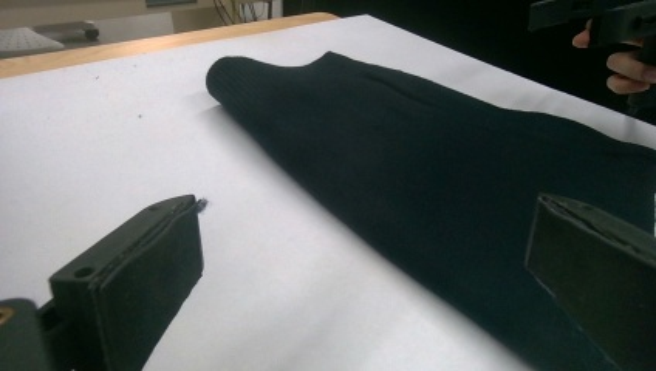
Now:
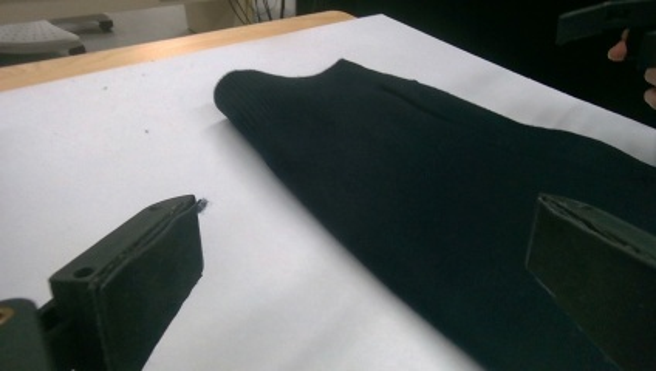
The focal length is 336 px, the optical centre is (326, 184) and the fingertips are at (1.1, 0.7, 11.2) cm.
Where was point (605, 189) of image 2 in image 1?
[579, 162]
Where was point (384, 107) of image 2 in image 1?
[371, 93]
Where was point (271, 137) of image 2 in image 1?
[264, 118]
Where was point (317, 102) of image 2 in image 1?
[307, 88]
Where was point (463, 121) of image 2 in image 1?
[447, 105]
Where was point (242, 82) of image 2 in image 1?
[234, 68]
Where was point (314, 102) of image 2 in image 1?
[304, 88]
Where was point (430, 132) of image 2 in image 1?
[416, 115]
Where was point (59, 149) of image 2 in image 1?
[52, 131]
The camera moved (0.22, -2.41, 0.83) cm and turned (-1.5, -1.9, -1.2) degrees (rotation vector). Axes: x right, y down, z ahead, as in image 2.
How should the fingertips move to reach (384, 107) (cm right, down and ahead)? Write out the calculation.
In image 1: (371, 93)
Lens distortion: small
With the camera's turn undone = (371, 93) rotated by (1.5, 1.9, 1.2) degrees = (385, 84)
Parallax in y = 84 - 107 = -23 px
Pixels from centre = 84 - 184 = -100 px
Depth = (focal length * move down - pixels from centre * move ahead) / parallax = (336 * (-2.41) - (-100) * 0.83) / (-23) = (-809.76 - (-83)) / (-23) = -726.76 / (-23) = 31.6 cm
Right of the camera = (x - centre x) * depth / focal length = (384 - 326) * 31.6 / 336 = 5.5 cm
Down from the camera = (y - centre y) * depth / focal length = (107 - 184) * 31.6 / 336 = -7.2 cm
Offset = (right, down, depth) - fingertips = (5.5, -7.2, 31.6) - (1.1, 0.7, 11.2) = (4.4, -7.9, 20.4) cm
Would the fingertips close on that exact spot? no
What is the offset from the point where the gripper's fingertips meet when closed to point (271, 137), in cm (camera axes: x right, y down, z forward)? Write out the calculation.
In image 1: (264, 118)
Lens distortion: small
With the camera's turn undone = (264, 118) rotated by (1.5, 1.9, 1.2) degrees = (277, 108)
Parallax in y = 108 - 137 = -29 px
Pixels from centre = 108 - 184 = -76 px
Depth = (focal length * move down - pixels from centre * move ahead) / parallax = (336 * (-2.41) - (-76) * 0.83) / (-29) = (-809.76 - (-63.08)) / (-29) = -746.68 / (-29) = 25.7 cm
Right of the camera = (x - centre x) * depth / focal length = (271 - 326) * 25.7 / 336 = -4.2 cm
Down from the camera = (y - centre y) * depth / focal length = (137 - 184) * 25.7 / 336 = -3.6 cm
Offset = (right, down, depth) - fingertips = (-4.2, -3.6, 25.7) - (1.1, 0.7, 11.2) = (-5.3, -4.3, 14.5) cm
Would the fingertips close on that exact spot? no
